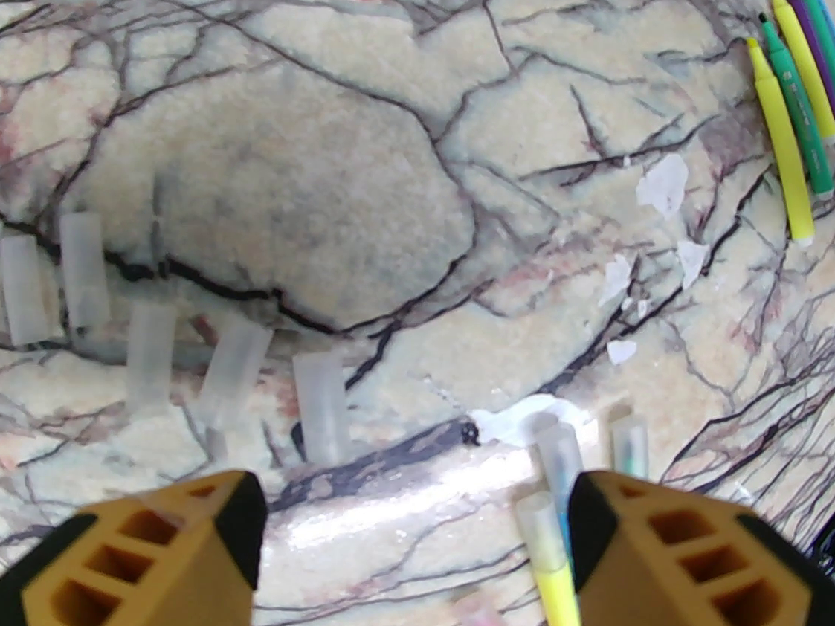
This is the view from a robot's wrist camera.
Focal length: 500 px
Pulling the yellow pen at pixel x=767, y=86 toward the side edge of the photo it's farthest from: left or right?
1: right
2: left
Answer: 2
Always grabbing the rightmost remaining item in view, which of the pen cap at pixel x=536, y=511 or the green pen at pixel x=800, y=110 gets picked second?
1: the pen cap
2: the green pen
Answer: 1
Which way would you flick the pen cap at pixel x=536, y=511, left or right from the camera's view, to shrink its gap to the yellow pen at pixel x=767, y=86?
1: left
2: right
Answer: 2
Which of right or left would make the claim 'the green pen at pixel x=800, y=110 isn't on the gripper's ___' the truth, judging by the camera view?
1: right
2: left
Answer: 2
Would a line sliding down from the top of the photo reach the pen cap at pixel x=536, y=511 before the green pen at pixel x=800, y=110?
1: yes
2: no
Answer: 2
